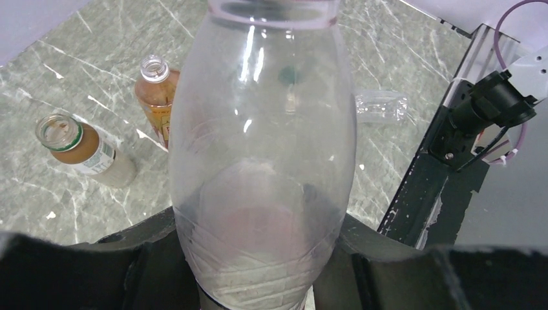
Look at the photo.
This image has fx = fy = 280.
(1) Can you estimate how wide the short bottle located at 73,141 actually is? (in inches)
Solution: Around 2.0 inches across.
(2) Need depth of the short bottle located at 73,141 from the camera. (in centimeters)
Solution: It's roughly 30.2 centimeters from the lens.
